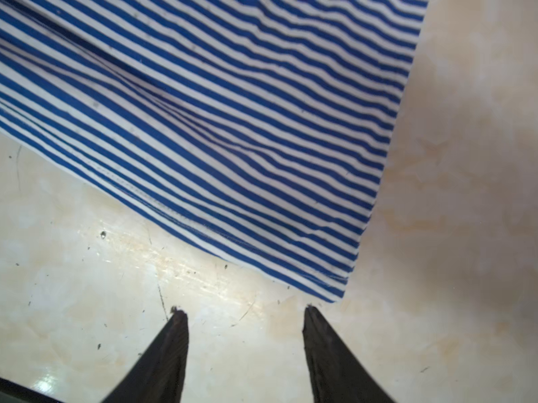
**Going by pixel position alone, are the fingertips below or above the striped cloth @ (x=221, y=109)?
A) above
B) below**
B

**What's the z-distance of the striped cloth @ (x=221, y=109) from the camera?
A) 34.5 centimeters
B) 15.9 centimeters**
B

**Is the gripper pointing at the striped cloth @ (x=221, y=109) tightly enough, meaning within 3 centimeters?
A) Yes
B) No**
B

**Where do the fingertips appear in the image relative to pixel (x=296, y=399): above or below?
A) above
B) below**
A

